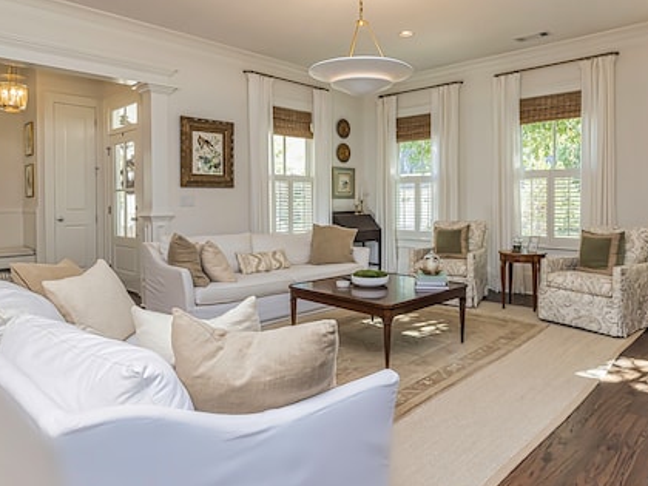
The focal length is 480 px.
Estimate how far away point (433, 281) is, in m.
3.902
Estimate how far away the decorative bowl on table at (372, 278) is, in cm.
389.8
